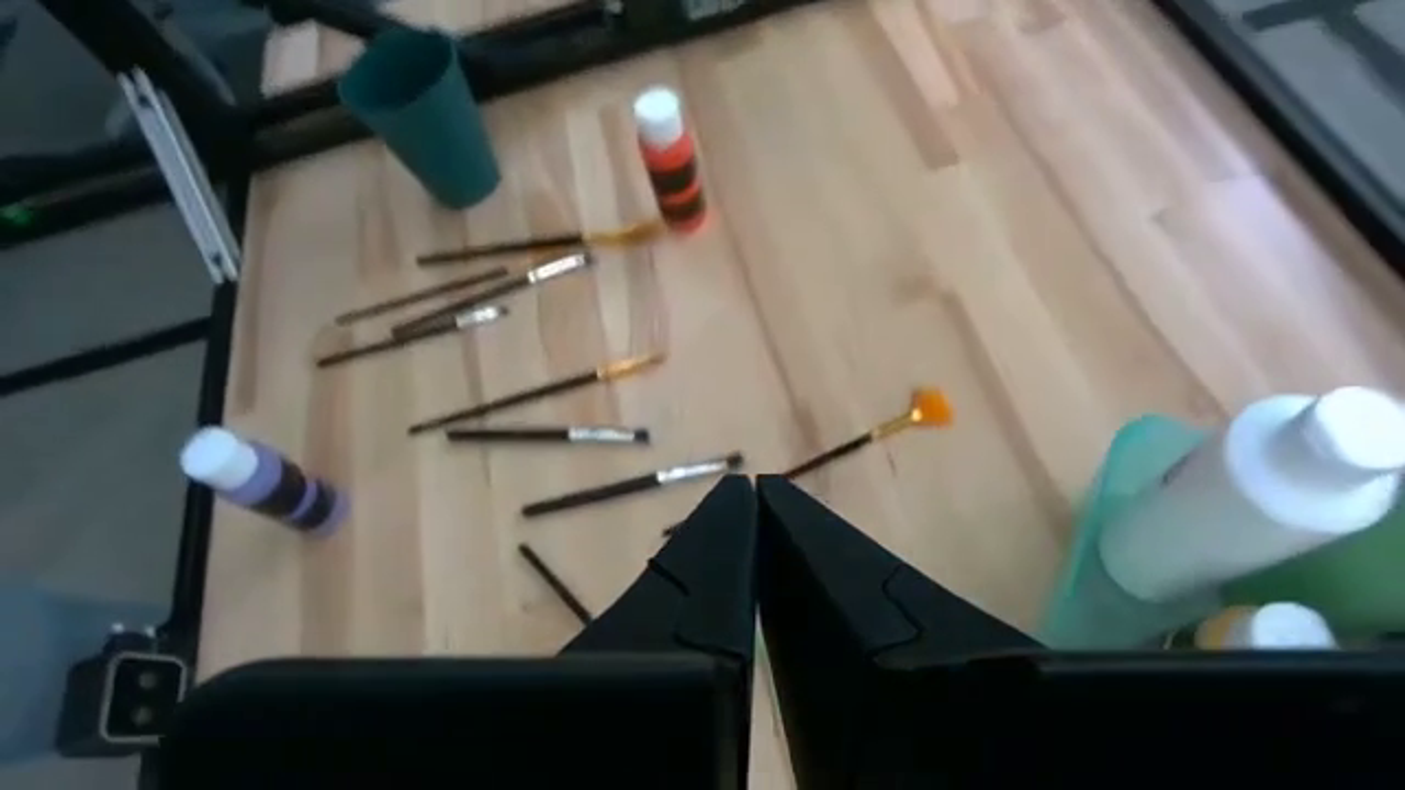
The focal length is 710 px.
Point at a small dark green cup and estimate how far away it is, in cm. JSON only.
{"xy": [391, 86], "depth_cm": 49.6}
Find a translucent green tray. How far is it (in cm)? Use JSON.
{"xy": [1100, 617], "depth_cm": 34.5}
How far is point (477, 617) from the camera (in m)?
0.394
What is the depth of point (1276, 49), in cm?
49.5
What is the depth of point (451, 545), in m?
0.416
